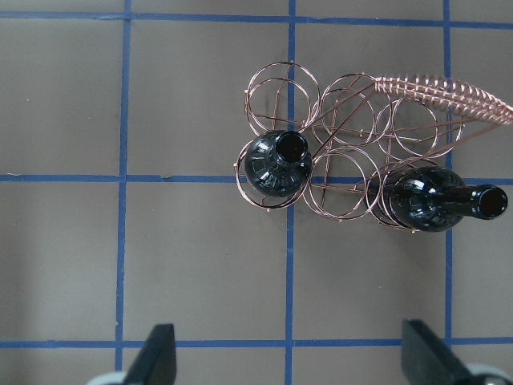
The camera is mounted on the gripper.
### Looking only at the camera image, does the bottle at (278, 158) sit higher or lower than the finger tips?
Higher.

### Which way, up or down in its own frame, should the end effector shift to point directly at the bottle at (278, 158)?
Up.

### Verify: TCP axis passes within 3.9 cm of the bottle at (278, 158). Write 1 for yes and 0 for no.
0

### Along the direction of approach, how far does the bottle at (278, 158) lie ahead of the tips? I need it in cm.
About 13.9 cm.

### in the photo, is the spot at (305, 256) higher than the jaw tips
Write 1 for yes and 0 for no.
1.

